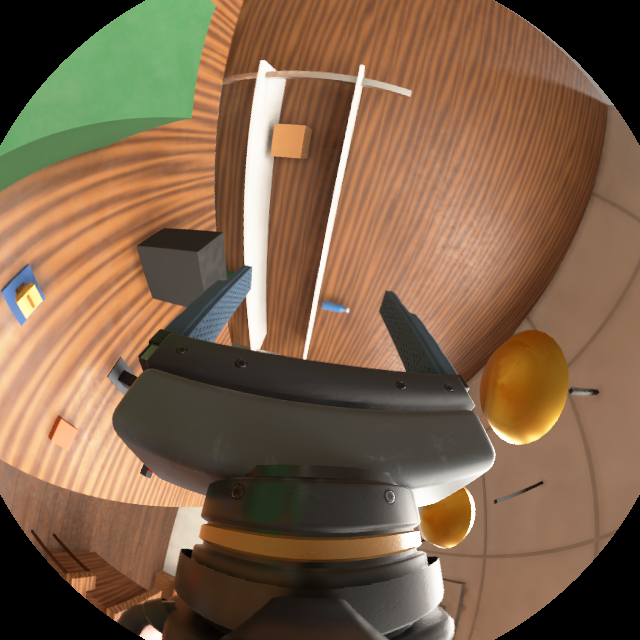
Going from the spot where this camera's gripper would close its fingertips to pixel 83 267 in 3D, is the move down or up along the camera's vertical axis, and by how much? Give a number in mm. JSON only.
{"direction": "up", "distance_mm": 92}

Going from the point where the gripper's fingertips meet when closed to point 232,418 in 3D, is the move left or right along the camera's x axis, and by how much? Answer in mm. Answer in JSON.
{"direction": "left", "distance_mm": 22}

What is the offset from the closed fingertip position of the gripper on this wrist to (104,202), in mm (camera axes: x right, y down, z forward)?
(-510, -249, 78)

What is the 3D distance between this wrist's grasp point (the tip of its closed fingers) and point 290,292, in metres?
1.29

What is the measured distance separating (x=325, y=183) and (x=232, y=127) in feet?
2.02

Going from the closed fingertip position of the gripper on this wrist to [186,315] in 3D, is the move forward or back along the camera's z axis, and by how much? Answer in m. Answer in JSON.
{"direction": "back", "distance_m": 0.100}

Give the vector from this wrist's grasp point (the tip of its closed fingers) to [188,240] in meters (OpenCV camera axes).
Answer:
(-0.320, -0.165, 0.240)

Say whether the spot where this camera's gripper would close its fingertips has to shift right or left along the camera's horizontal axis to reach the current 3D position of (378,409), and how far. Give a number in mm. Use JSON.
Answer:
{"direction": "right", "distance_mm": 21}

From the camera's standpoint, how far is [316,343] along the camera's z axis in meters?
1.78

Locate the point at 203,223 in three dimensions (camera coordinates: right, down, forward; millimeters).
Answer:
(-488, -404, 769)

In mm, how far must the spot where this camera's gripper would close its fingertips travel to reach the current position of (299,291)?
1272

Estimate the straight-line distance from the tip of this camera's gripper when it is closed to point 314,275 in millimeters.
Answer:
1182

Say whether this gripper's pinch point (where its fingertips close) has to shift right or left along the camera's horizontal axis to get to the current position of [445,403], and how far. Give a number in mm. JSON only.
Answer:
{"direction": "right", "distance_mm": 50}

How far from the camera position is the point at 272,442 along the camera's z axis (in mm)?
48

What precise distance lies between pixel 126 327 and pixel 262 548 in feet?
2.39

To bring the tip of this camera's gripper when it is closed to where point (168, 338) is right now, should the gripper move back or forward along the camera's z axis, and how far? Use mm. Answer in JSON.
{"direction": "back", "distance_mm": 134}

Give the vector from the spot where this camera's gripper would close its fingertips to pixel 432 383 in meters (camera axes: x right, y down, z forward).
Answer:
(0.048, 0.056, -0.127)

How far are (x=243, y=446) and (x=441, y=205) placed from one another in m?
1.28

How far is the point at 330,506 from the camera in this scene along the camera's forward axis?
0.100 feet

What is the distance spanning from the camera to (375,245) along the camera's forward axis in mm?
1167
